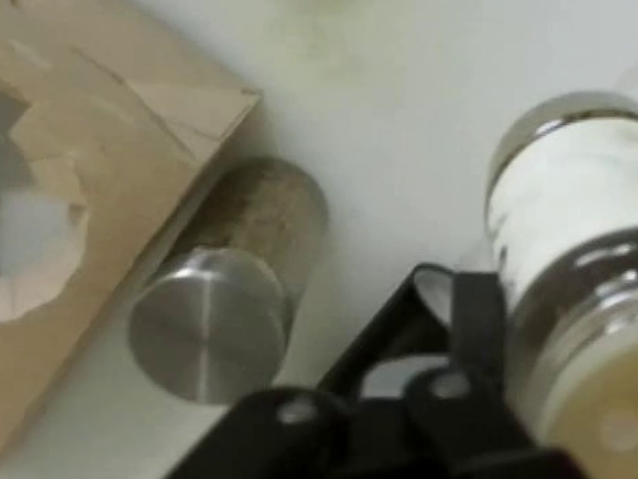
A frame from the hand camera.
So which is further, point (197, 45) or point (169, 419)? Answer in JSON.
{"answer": "point (169, 419)"}

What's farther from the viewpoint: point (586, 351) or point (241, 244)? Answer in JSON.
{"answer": "point (241, 244)"}

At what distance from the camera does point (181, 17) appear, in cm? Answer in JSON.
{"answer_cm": 34.0}

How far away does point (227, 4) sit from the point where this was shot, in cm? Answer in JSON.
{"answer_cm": 33.5}

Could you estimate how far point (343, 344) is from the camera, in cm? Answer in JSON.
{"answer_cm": 38.5}

